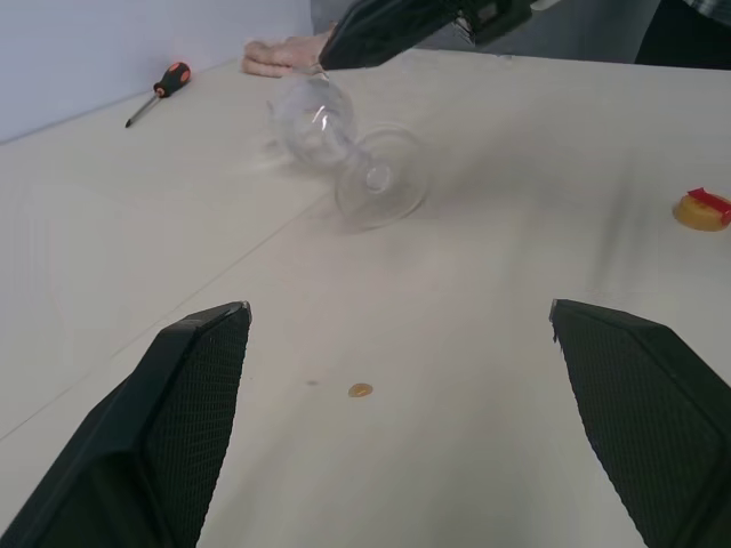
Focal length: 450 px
the spot at pixel [321, 449] z distance from camera - 19 cm
the spot at pixel [388, 468] z-depth - 18 cm
point-to-point distance the spot at pixel [465, 327]–the spot at pixel [636, 348] - 16 cm
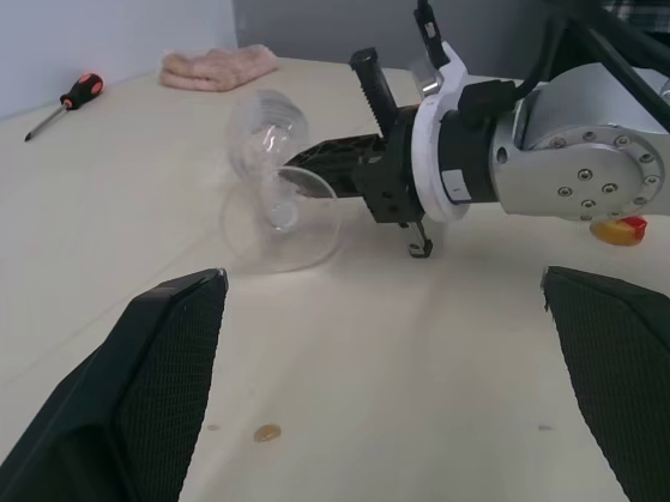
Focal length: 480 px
the spot at pixel [646, 126] z distance from camera - 17 cm
the spot at pixel [468, 482] z-depth - 18 cm
point-to-point distance the spot at pixel [468, 482]–the spot at pixel [418, 109] - 17 cm
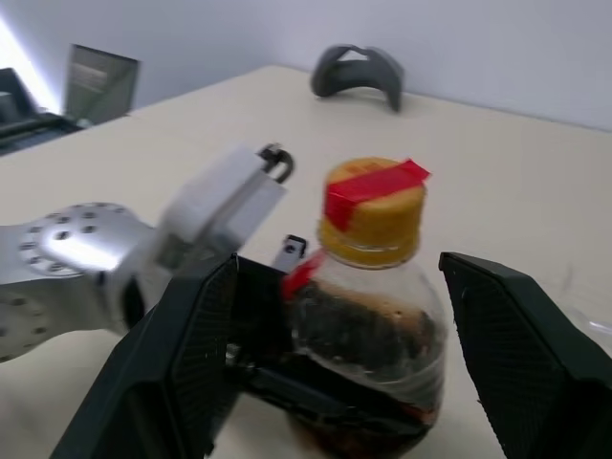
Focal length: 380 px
the drink @ [368, 335] z distance from camera - 12 cm
the spot at pixel [338, 231] z-depth - 10 cm
point-to-point distance the drink @ [368, 335]–the spot at pixel [97, 228] - 16 cm
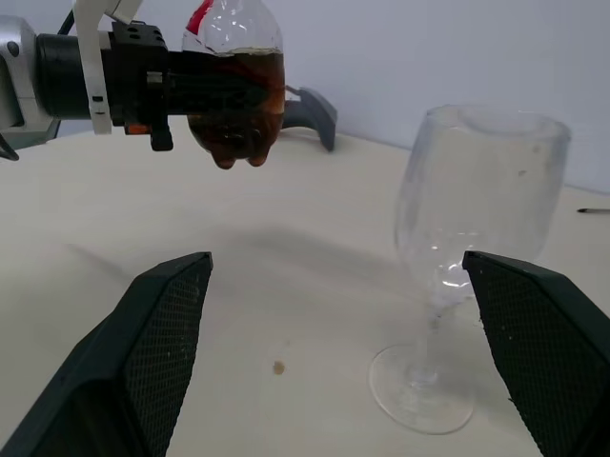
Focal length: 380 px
the bottle @ [237, 133] z distance from camera - 27 cm
the spot at pixel [271, 23] z-depth - 25 cm
point-to-point distance the spot at pixel [487, 255]–the spot at pixel [271, 23] - 22 cm
